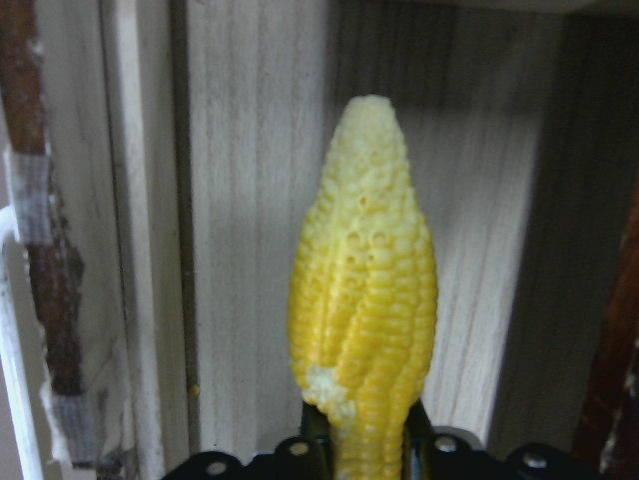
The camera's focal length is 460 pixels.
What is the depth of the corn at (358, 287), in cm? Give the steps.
Actual size ≈ 4.0 cm
Edges: (289, 283), (437, 292)
Size in the image = sqrt((437 - 289)^2 + (292 - 283)^2) = 148 px
Depth = focal length * actual size / size in the image = 460 * 4.0 / 148 = 12.4 cm
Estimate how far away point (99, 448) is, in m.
0.125
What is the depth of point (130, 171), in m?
0.132
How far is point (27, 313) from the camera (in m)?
0.153
